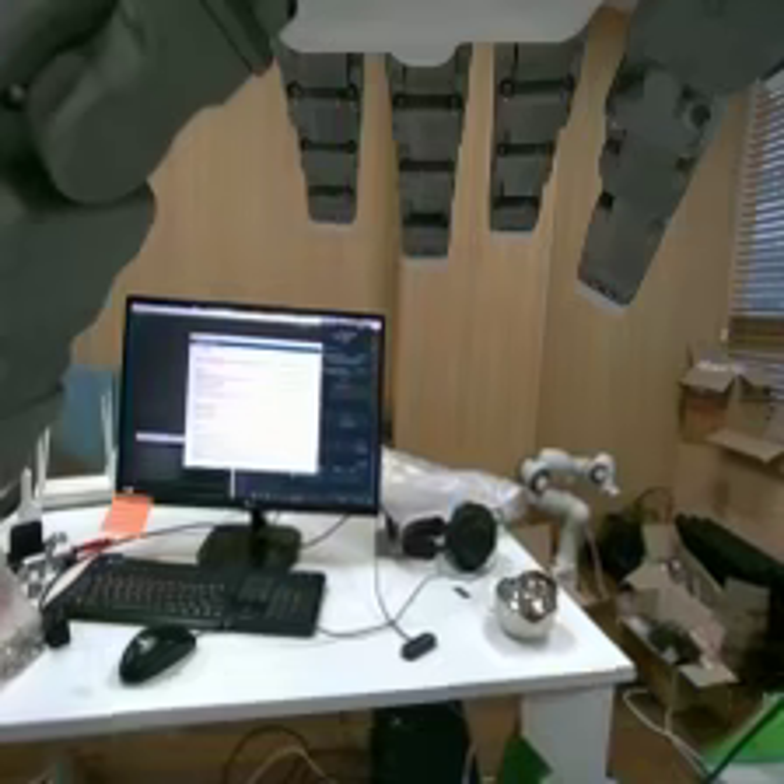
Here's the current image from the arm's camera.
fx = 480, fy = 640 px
Which of the monitor at <253, 411> or the shiny silver ball at <523, 603> would a wiper moving downward from the image's top border reach sooner?
The monitor.
If this photo were mirrored horizontally, would the shiny silver ball at <523, 603> appear to the left or right of the mouse at <159, 652>?
Left.
Which half of a non-mirrored copy of this photo contains the mouse at <159, 652>, right or left?
Left.
Of the two sideways gaps around the shiny silver ball at <523, 603>, is the gap to the left border the smaller one?
No.
